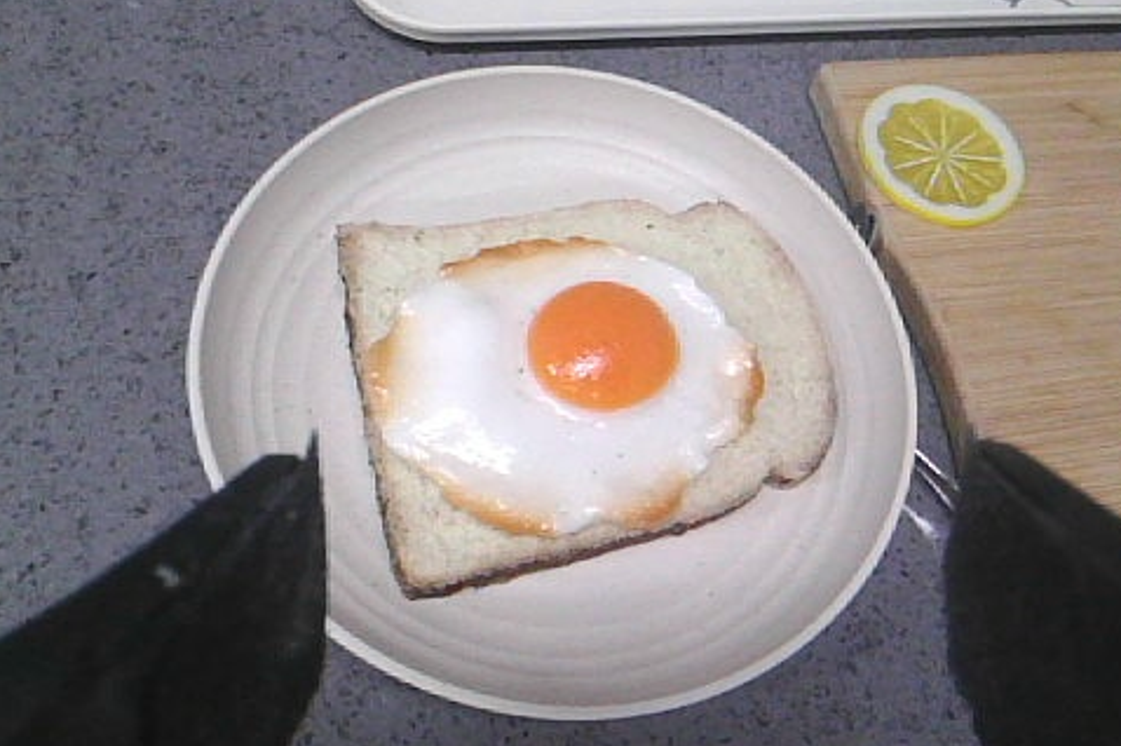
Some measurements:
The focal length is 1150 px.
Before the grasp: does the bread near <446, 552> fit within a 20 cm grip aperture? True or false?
True.

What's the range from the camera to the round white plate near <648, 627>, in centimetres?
Roughly 29.4 cm.

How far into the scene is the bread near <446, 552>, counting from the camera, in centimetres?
I'd estimate 28.5 cm.

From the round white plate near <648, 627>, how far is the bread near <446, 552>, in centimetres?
That's roughly 5.5 cm.

